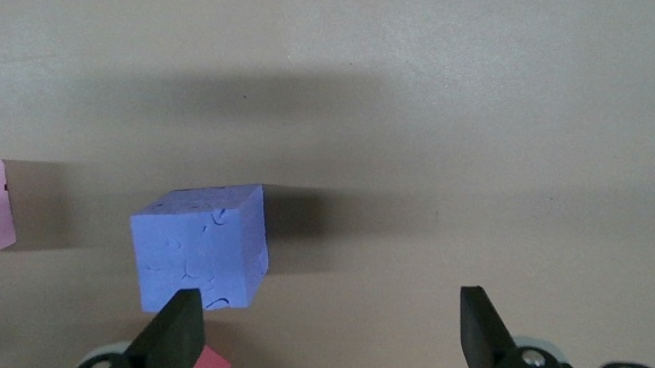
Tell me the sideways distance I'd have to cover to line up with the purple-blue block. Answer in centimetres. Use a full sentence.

The lateral offset of the purple-blue block from the gripper fingertips is 8 cm to the left.

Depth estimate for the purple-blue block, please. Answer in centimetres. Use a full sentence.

Relative to the camera, the purple-blue block sits at a depth of 25 cm.

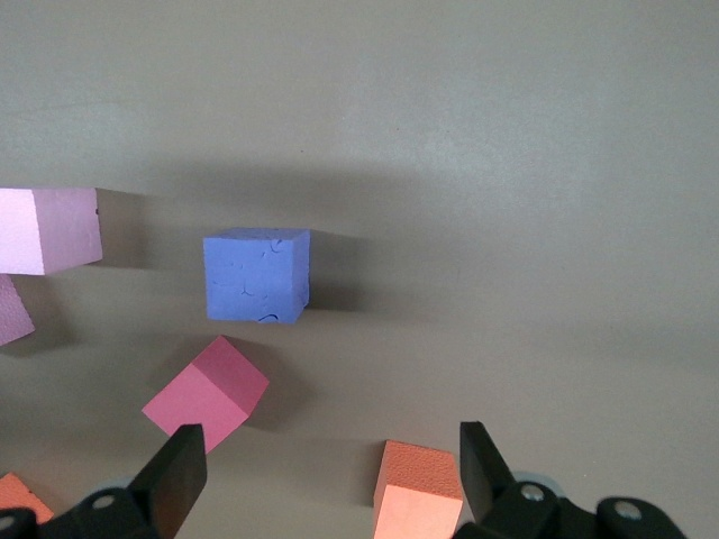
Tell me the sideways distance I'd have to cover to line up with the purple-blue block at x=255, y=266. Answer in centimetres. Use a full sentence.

The lateral offset of the purple-blue block at x=255, y=266 from the gripper fingertips is 6 cm to the left.

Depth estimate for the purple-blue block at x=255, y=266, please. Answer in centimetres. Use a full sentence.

Relative to the camera, the purple-blue block at x=255, y=266 sits at a depth of 30 cm.

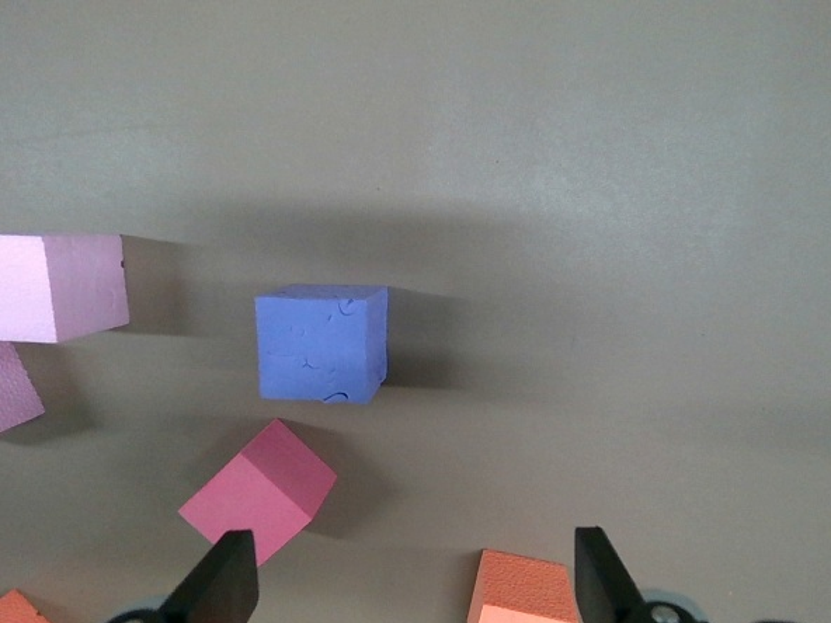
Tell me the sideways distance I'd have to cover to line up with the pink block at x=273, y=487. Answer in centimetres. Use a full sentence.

The lateral offset of the pink block at x=273, y=487 from the gripper fingertips is 9 cm to the left.

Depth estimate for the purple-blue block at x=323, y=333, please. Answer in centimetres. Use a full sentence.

Relative to the camera, the purple-blue block at x=323, y=333 sits at a depth of 30 cm.

